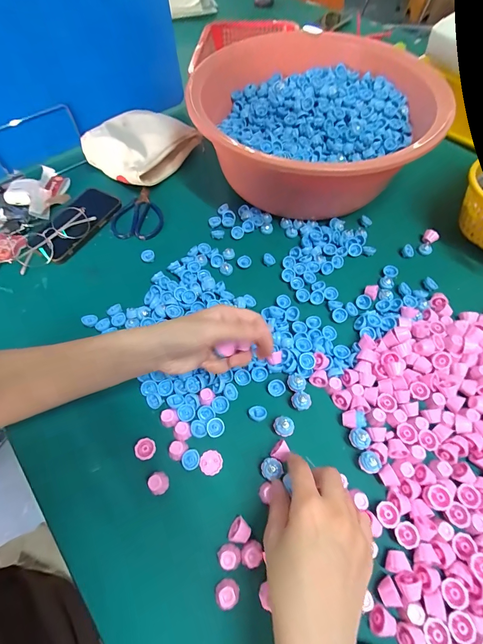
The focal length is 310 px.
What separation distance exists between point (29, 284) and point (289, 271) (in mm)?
373

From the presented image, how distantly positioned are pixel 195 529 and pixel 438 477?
24.6cm

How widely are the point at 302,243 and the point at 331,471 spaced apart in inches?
12.59

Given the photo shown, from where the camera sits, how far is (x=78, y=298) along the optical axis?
0.47m

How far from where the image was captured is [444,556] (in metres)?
0.28

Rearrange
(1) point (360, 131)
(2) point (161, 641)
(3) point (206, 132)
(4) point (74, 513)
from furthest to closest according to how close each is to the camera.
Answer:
(1) point (360, 131) > (3) point (206, 132) > (4) point (74, 513) > (2) point (161, 641)

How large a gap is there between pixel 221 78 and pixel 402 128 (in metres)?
0.30

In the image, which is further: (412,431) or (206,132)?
(206,132)

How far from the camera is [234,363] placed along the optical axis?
313mm

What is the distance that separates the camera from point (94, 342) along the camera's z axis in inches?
11.51

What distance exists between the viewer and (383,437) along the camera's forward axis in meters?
0.33

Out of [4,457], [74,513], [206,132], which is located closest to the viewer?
[74,513]

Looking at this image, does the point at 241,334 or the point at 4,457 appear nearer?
the point at 241,334

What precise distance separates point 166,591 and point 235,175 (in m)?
0.50

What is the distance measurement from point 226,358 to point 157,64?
0.68 metres

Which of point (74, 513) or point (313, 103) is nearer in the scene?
point (74, 513)

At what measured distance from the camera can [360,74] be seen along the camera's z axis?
0.53 meters

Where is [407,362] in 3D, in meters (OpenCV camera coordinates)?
(0.197, 0.048, 0.368)

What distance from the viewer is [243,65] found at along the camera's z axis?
535mm

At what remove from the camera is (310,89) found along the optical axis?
52.0cm

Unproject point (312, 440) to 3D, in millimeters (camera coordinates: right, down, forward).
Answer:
(78, 130, 341)

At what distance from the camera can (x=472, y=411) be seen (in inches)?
13.28

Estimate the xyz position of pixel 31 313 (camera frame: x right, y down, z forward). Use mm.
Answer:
(-299, -12, 441)
